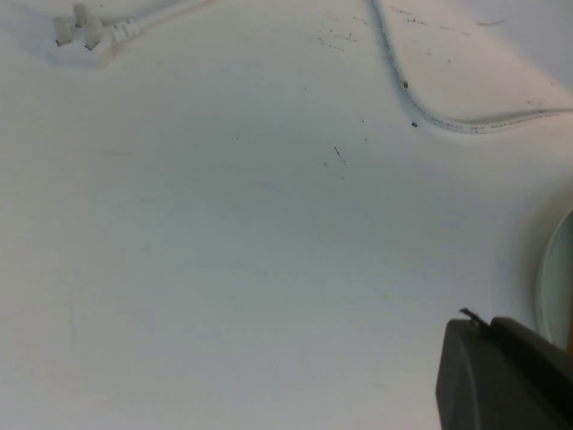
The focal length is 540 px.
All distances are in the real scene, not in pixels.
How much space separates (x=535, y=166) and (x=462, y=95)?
0.236 ft

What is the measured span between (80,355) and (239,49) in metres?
0.220

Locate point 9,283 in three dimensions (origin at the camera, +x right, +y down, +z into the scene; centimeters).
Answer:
(-14.8, 3.7, 28.6)

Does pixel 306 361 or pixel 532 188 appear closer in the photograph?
pixel 306 361

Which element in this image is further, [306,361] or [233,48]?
[233,48]

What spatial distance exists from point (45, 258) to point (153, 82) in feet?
0.425

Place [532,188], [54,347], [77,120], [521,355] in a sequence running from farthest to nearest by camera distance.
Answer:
1. [532,188]
2. [77,120]
3. [54,347]
4. [521,355]

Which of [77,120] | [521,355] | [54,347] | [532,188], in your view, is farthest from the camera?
[532,188]

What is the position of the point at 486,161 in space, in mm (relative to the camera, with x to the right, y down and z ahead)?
(138, -37, 379)

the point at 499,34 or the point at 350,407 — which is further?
the point at 499,34

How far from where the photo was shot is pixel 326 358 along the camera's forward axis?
30.9 centimetres

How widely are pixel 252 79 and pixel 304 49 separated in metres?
0.046

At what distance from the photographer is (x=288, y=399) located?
0.973 ft

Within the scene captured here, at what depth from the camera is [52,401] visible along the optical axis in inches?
10.69

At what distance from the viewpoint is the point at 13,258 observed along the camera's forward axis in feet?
0.954

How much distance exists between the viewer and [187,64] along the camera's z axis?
355 mm

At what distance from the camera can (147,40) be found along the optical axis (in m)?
0.355

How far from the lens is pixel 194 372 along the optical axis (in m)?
0.291

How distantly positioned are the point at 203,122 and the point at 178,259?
9.2 cm

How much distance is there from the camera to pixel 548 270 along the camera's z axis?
1.149ft

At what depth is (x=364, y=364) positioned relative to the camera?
0.312m

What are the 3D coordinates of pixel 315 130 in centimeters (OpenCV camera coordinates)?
(1.9, -5.6, 35.9)

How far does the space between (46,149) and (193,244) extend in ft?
0.339
